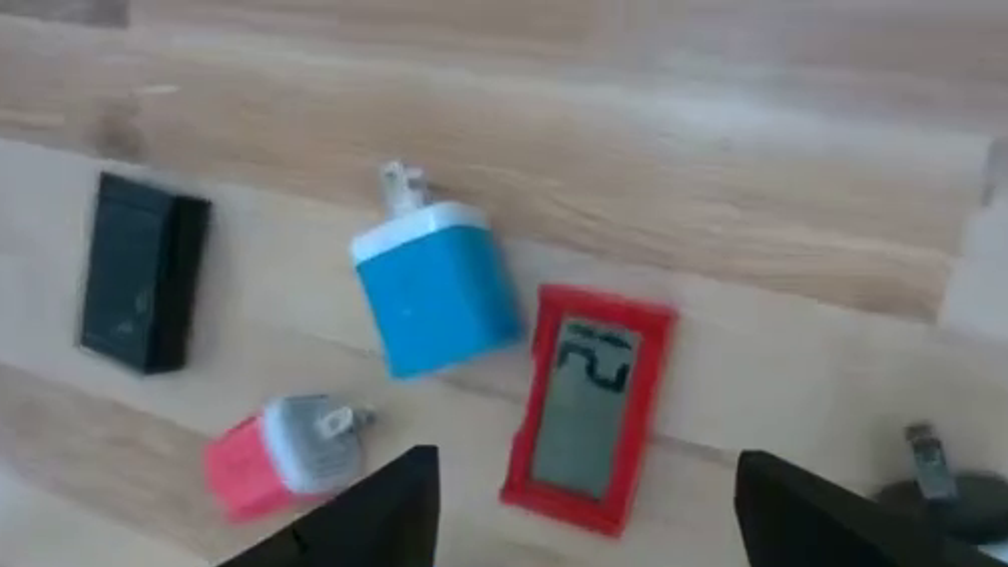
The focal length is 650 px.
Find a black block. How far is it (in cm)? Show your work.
Position in the image: (143, 271)
Edge pixels: (128, 367), (156, 185)
Size in pixels = sqrt((156 - 128)^2 + (367 - 185)^2) = 184 px
Actual size: about 6.2 cm
Depth = focal length * actual size / size in pixels = 650 * 6.2 / 184 = 21.9 cm
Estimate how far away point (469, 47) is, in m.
0.184
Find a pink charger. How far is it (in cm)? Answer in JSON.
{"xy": [279, 451], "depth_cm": 18.5}
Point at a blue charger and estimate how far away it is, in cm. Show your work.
Position in the image: (429, 297)
Edge pixels: (397, 160), (462, 363)
Size in pixels = sqrt((462 - 397)^2 + (363 - 160)^2) = 213 px
Actual size: about 5.7 cm
Depth = focal length * actual size / size in pixels = 650 * 5.7 / 213 = 17.4 cm
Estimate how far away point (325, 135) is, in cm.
20.3
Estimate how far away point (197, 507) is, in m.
0.241
